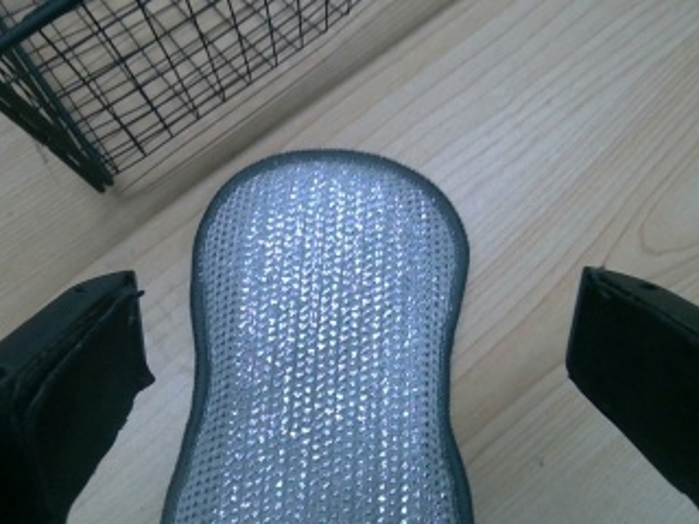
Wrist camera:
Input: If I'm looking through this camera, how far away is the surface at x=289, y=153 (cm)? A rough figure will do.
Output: Around 19 centimeters.
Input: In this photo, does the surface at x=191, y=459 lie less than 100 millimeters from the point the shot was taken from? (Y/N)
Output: N.
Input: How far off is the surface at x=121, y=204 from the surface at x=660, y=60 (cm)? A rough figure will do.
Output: Around 24 centimeters.
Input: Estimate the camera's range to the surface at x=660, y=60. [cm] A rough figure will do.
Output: Around 21 centimeters.
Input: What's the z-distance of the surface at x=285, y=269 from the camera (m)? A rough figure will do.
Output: Around 0.17 meters.
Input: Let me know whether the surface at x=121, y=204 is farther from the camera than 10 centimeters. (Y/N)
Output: Y.
